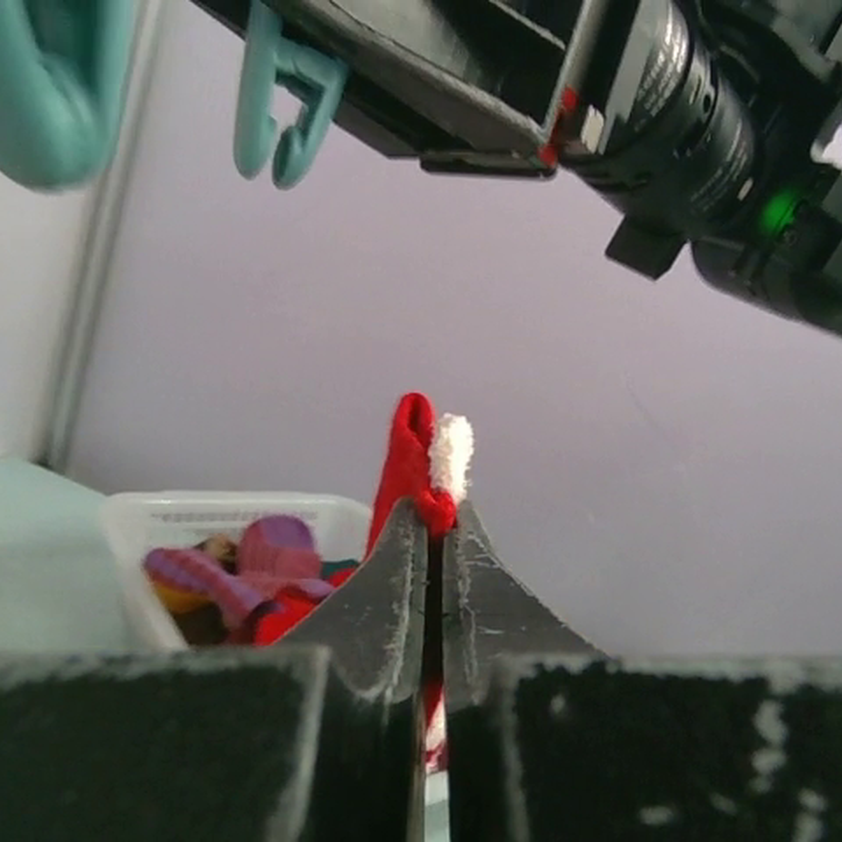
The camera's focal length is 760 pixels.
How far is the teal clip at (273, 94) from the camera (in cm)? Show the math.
Actual span ≈ 2.3 cm
Edges: (238, 90), (338, 103)
Span in pixels = √((338 − 238)² + (103 − 90)²) = 101 px
Depth = focal length × actual span ÷ span in pixels = 760 × 2.3 ÷ 101 = 17.3 cm
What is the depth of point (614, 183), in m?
0.255
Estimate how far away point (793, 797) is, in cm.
3.0
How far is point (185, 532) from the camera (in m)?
0.646
